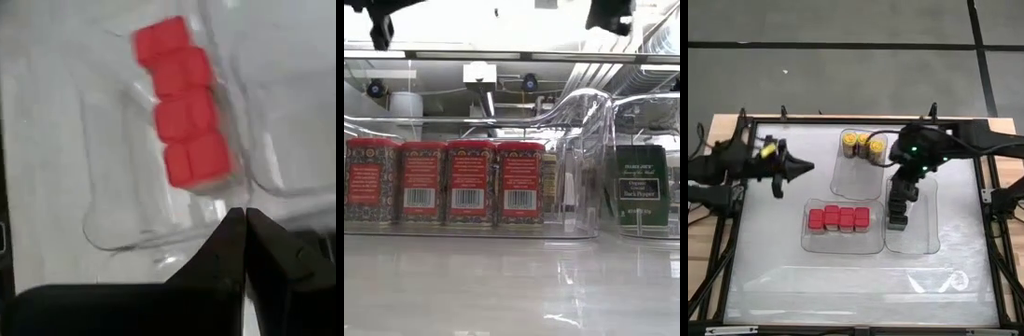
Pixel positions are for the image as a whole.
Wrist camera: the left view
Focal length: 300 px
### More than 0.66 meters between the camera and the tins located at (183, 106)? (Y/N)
N

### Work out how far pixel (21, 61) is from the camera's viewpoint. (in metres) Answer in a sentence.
I'd estimate 0.557 meters.

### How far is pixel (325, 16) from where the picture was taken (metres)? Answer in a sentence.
Its depth is about 0.364 meters.

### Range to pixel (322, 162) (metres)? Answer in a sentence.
It's about 0.332 meters away.

